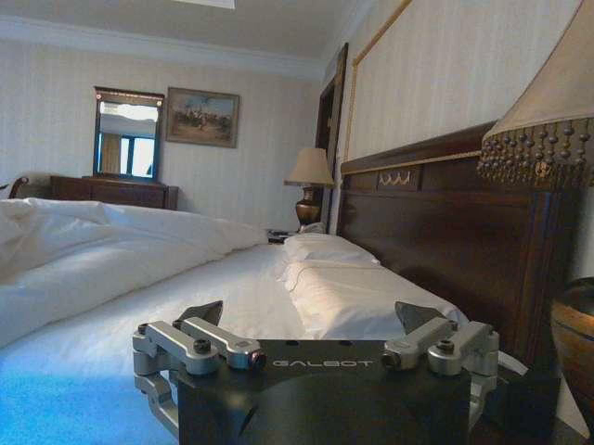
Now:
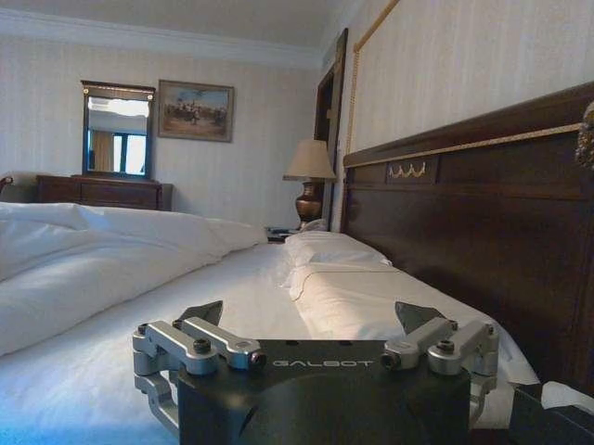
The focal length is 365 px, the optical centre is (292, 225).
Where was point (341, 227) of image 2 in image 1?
[337, 230]
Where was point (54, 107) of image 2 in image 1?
[67, 111]
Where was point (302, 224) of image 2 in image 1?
[301, 227]
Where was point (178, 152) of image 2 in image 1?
[185, 156]
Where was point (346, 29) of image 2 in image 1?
[347, 44]
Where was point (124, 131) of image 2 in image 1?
[132, 134]
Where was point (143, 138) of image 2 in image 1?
[151, 142]
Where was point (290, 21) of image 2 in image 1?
[294, 34]
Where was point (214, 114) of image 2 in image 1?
[220, 121]
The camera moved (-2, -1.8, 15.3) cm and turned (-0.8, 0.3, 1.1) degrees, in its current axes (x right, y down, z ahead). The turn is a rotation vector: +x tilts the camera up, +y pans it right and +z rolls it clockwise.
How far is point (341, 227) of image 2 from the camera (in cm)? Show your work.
Same point in image 1: (337, 230)
Lens distortion: small
Without the rotation = (337, 230) rotated by (0.8, -0.3, -1.1) degrees = (335, 224)
Shift in x = 335 − 341 = -6 px, too small to triangulate
Depth by eye ≈ 247.2 cm
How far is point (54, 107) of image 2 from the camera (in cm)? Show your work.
Same point in image 1: (67, 111)
Lens distortion: small
Without the rotation = (67, 111) rotated by (0.8, -0.3, -1.1) degrees = (61, 109)
Shift in x = 61 − 54 = 7 px, too small to triangulate
Depth by eye ≈ 381.8 cm
